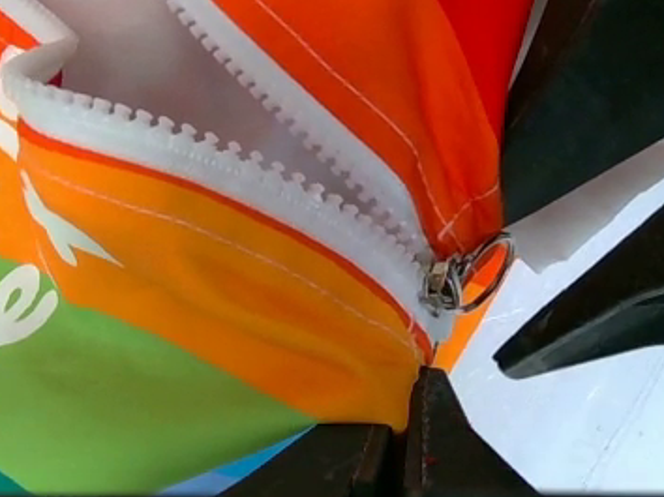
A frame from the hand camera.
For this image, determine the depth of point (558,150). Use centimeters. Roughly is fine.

Around 15 centimeters.

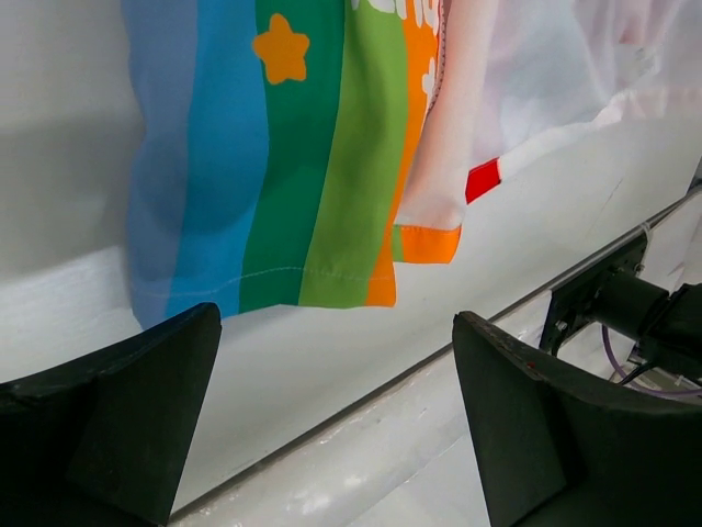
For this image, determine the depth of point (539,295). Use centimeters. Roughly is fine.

Around 41 centimeters.

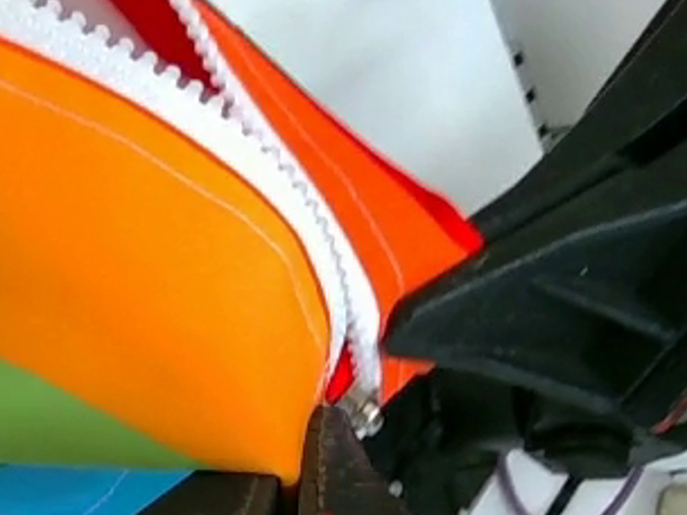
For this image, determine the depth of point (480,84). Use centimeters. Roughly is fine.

Around 61 centimeters.

